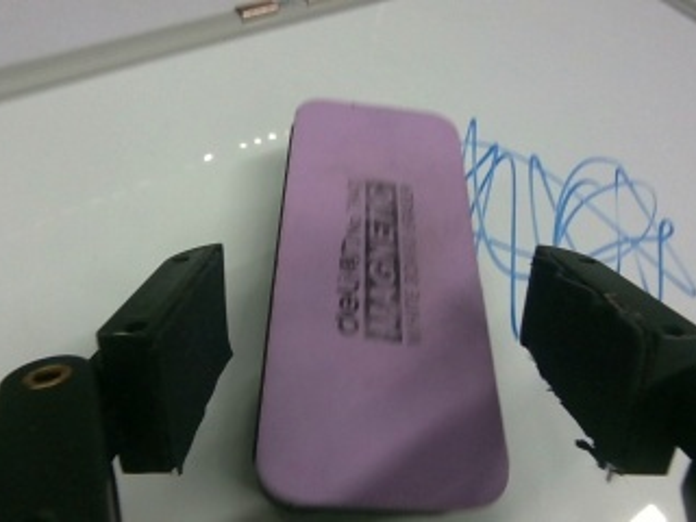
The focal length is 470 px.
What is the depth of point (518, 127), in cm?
19.3
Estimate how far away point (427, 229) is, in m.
0.12
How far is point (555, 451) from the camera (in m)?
0.12
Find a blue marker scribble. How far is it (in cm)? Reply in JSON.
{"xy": [588, 212], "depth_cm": 17.3}
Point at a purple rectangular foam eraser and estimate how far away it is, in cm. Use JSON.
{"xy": [381, 440], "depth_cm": 8.5}
